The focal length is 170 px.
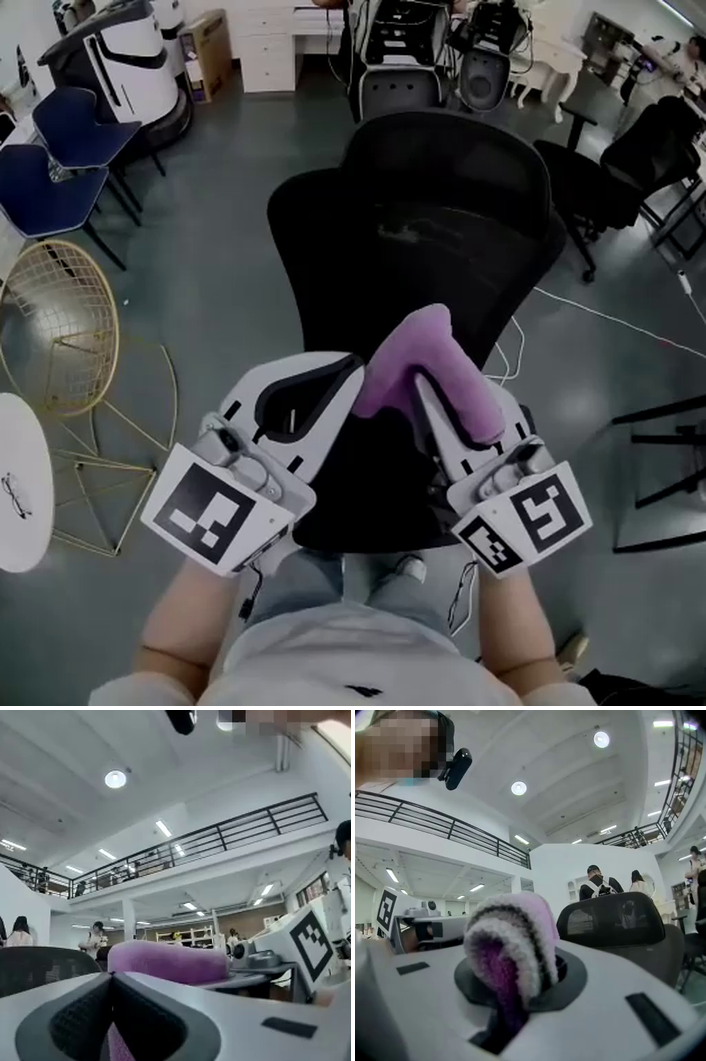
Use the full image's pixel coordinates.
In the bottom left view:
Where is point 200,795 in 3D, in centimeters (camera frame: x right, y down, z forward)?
(83.3, -258.3, 486.6)

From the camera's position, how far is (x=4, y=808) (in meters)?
3.470

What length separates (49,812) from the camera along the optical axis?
4.535 m

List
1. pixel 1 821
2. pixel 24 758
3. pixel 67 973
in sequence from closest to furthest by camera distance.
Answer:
pixel 67 973
pixel 24 758
pixel 1 821

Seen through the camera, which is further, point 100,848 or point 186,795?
point 100,848

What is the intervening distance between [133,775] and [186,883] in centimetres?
357.8

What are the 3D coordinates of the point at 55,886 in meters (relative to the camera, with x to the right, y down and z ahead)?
(-4.129, 0.006, 4.888)

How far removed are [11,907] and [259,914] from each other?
9.285m

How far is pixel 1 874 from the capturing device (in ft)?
6.017

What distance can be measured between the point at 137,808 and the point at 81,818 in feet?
7.238

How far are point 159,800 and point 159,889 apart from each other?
2801mm

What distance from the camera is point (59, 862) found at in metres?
6.004

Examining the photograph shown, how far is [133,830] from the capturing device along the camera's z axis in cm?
610.5

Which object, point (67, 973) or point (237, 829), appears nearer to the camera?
point (67, 973)

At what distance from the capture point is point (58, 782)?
12.528ft

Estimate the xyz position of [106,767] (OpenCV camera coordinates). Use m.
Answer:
(-1.687, -3.434, 4.035)

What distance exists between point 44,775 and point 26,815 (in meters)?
1.792

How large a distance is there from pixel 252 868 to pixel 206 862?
946 millimetres

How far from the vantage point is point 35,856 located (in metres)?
5.943

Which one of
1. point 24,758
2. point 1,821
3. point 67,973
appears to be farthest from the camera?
point 1,821

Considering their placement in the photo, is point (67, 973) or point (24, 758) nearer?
point (67, 973)

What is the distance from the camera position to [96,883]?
4854mm

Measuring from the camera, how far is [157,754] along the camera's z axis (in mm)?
4148
